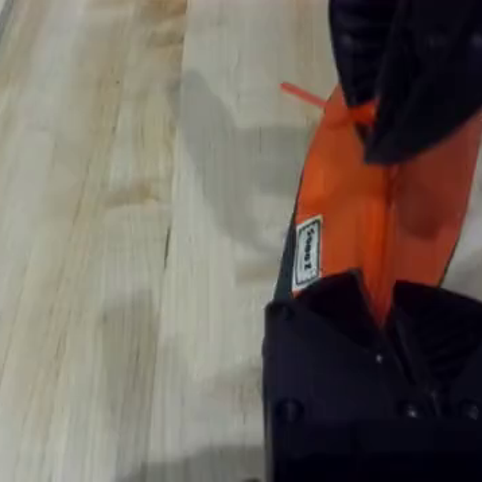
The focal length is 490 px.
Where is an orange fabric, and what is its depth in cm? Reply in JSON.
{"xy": [391, 208], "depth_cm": 19.5}
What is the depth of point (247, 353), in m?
0.275
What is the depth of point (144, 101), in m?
0.372
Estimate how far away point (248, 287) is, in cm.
29.3
